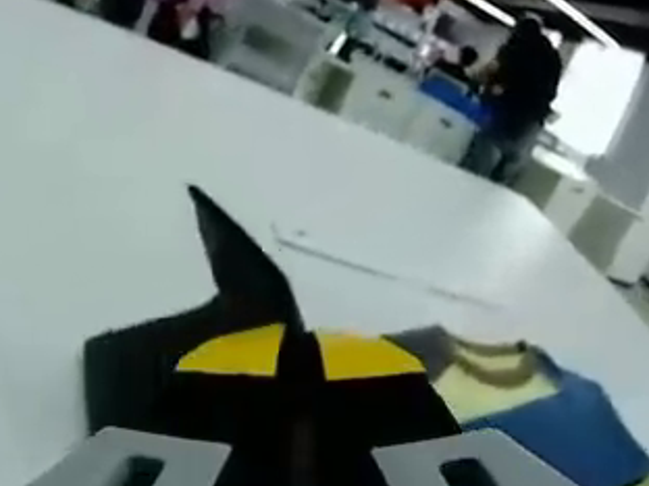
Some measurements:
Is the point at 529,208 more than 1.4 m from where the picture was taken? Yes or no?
no
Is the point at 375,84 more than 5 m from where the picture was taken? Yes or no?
no
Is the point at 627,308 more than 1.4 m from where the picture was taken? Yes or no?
no
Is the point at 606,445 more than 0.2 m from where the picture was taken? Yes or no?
yes
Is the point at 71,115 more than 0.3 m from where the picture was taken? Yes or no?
yes
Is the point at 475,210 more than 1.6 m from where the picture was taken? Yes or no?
no
